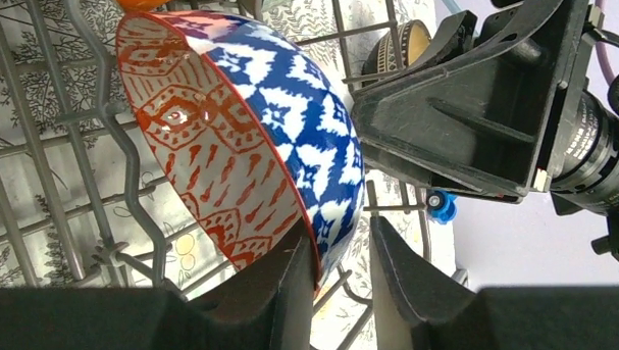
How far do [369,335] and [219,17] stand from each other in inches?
14.52

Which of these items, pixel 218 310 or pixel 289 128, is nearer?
pixel 218 310

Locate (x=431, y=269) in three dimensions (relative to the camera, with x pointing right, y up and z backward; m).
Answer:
(0.027, -0.021, -0.094)

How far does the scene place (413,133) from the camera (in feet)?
0.558

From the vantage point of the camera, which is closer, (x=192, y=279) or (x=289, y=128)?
(x=289, y=128)

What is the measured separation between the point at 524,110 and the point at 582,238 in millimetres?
652

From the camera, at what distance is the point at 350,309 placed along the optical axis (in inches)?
15.69

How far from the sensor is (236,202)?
0.194m

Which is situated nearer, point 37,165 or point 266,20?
point 37,165

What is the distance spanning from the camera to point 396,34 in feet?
0.844

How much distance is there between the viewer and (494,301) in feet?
0.109

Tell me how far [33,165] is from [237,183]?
3.02 inches

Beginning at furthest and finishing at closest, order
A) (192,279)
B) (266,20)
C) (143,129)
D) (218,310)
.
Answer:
1. (266,20)
2. (192,279)
3. (143,129)
4. (218,310)

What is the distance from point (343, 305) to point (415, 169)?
210mm

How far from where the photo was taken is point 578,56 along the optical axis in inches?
7.42

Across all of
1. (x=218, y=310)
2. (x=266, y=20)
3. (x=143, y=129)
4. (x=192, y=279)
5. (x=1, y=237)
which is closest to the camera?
(x=218, y=310)

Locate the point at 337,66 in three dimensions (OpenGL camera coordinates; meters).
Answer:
(0.026, 0.099, -0.400)

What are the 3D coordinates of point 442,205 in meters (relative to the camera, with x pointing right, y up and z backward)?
(0.187, -0.043, -0.604)

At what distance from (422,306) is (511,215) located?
0.771 metres

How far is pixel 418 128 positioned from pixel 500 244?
2.286ft

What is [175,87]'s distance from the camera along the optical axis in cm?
18.0

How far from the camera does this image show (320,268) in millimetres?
129

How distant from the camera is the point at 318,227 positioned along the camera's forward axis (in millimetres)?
124
